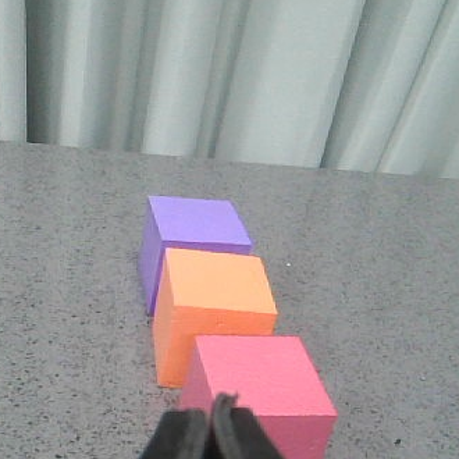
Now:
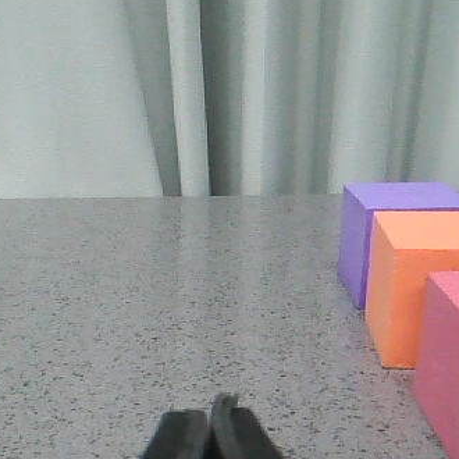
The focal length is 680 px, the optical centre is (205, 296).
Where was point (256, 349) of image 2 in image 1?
[54, 363]
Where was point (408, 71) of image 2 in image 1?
[226, 41]
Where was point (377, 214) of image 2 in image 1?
[168, 252]
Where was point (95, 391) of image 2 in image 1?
out of view
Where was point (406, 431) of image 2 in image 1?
hidden
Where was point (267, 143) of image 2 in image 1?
[87, 96]
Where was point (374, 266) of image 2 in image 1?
[161, 297]
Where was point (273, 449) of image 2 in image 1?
on the gripper
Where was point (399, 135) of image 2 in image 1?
[213, 100]
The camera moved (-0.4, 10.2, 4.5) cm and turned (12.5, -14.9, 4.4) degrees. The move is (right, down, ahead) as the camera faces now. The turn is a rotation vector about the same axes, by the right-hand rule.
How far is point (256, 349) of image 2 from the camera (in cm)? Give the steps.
Same point in image 1: (54, 363)
Lens distortion: small
Without the rotation = (54, 363) rotated by (-12.5, 14.9, -4.4) degrees = (242, 521)
Parallax in y = 521 - 349 = 172 px
Pixels from centre = 521 - 296 = 225 px
Depth = (focal length * move down - pixels from centre * move ahead) / parallax = (680 * 10.2 - 225 * 4.5) / 172 = (6936 - 1012.5) / 172 = 5923.5 / 172 = 34.4 cm
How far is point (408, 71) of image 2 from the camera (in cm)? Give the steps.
Same point in image 1: (226, 41)
Lens distortion: small
Without the rotation = (226, 41) rotated by (-12.5, 14.9, -4.4) degrees = (389, 186)
Parallax in y = 186 - 71 = 115 px
Pixels from centre = 186 - 296 = -110 px
Depth = (focal length * move down - pixels from centre * move ahead) / parallax = (680 * 10.2 - (-110) * 4.5) / 115 = (6936 - (-495)) / 115 = 7431 / 115 = 64.6 cm
